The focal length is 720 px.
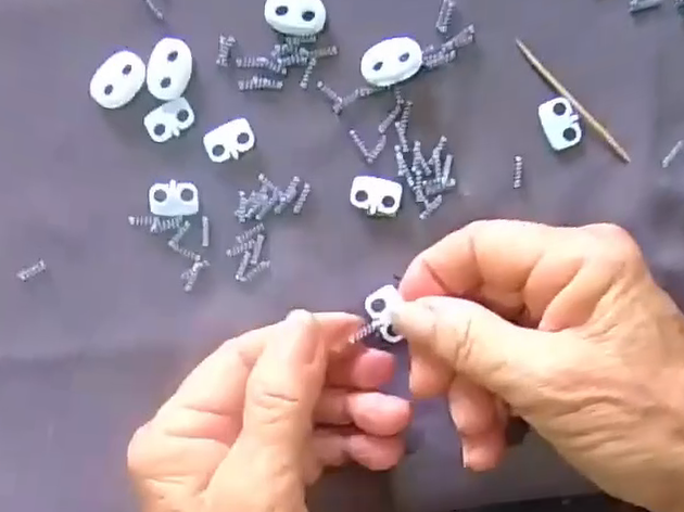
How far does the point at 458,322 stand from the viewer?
221 millimetres

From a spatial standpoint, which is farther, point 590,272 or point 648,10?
point 648,10

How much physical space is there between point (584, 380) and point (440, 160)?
4.09 inches

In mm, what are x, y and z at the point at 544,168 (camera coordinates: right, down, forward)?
(76, -33, 269)

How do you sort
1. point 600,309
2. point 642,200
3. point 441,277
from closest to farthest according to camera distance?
point 600,309 → point 441,277 → point 642,200

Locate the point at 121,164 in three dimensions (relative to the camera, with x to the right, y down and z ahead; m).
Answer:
(-0.084, -0.035, 0.273)

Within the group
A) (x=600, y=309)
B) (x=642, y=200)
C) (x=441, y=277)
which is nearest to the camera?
(x=600, y=309)

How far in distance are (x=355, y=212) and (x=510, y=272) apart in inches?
2.74

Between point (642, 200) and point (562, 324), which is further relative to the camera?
point (642, 200)

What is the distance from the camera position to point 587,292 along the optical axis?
211mm

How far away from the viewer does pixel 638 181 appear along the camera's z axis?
264mm

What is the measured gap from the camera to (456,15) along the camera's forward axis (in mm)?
266

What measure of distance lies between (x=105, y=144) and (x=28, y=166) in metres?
0.031

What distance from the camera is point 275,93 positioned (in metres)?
0.271

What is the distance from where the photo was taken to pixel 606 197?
265 millimetres

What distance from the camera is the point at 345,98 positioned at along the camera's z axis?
0.887 feet

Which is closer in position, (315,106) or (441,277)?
(441,277)

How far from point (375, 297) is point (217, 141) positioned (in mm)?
87

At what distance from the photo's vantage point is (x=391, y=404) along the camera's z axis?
0.247 metres

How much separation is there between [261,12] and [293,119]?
41 mm

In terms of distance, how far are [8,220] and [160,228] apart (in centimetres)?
6.0

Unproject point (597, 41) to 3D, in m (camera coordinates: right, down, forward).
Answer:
(0.095, -0.080, 0.267)

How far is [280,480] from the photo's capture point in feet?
0.688
